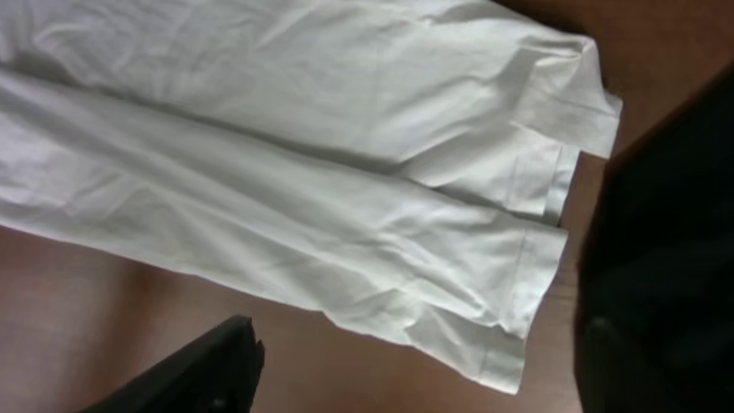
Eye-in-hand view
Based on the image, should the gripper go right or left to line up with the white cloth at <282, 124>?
left
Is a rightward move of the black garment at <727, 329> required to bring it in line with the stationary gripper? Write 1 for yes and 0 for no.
0
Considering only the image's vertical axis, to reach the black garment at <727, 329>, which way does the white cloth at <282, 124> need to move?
down
